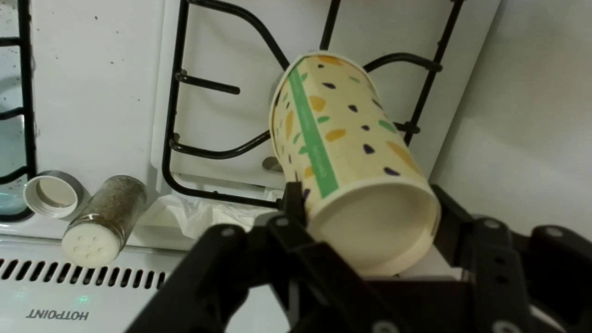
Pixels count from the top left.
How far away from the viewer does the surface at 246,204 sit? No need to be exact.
Maybe 35 centimetres.
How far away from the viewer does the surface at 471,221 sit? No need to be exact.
Maybe 13 centimetres.
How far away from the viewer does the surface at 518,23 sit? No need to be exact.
Maybe 30 centimetres.
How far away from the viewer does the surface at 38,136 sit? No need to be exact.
Maybe 31 centimetres.
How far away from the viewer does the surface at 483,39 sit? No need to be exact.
Maybe 33 centimetres.
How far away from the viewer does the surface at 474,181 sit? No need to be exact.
Maybe 33 centimetres.
